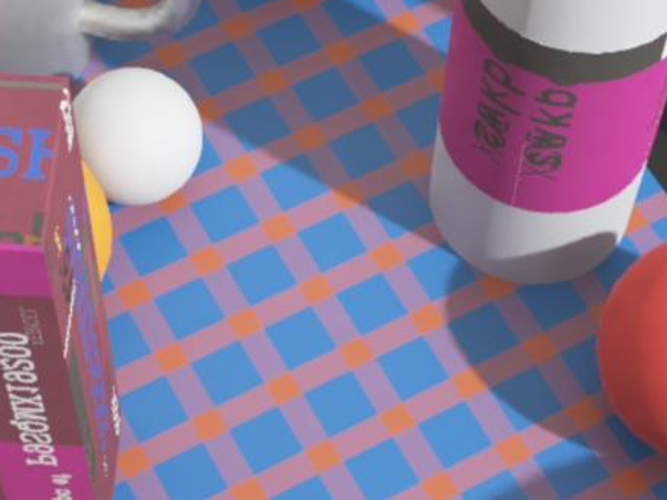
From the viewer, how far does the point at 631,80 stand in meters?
0.48

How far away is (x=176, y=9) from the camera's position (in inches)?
22.03

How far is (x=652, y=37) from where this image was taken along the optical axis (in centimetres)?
46.5

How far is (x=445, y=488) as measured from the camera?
0.53 m

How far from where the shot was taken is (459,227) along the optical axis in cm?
55.6

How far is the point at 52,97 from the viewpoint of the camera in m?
0.39

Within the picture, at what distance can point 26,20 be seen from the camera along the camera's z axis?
1.801 feet

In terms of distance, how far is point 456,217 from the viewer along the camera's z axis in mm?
554

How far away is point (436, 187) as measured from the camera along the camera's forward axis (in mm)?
561
